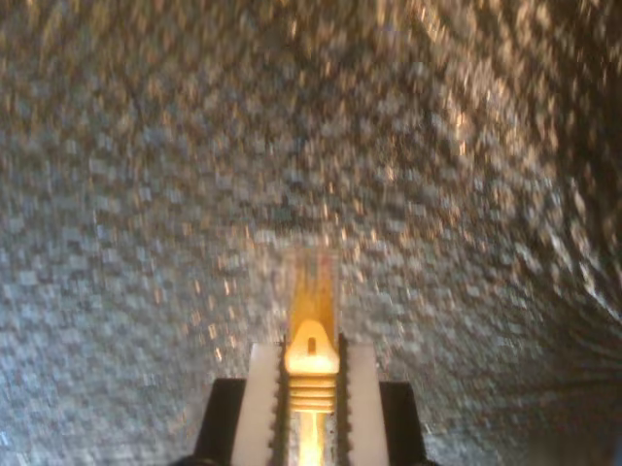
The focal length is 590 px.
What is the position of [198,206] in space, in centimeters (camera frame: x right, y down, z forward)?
(-4.4, -0.9, 21.7)

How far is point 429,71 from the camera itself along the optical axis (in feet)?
0.667

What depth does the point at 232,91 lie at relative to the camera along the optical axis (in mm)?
201

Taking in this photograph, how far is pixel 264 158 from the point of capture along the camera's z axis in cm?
21.1

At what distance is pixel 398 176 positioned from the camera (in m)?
0.218

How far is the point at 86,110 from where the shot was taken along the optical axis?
0.200 meters

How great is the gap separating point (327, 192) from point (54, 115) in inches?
3.80

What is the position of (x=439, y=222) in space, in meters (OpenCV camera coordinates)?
(0.046, -0.003, 0.227)

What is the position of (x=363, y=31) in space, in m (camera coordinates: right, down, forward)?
(0.015, -0.066, 0.197)

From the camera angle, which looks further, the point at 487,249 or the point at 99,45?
the point at 487,249

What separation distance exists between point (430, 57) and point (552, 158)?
2.37 inches

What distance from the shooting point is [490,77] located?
20.5 cm

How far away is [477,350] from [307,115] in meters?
0.124

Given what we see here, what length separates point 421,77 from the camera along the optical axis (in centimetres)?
20.4

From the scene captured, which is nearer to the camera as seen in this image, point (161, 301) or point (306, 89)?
point (306, 89)

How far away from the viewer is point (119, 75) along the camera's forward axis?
196 mm

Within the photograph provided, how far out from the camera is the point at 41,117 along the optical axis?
0.200 metres

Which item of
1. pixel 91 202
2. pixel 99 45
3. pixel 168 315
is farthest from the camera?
pixel 168 315

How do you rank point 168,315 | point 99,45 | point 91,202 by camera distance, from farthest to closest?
point 168,315 > point 91,202 > point 99,45

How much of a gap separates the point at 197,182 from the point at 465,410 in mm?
154

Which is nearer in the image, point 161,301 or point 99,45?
point 99,45

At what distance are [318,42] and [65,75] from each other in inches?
3.28

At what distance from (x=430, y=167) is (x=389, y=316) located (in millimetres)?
64
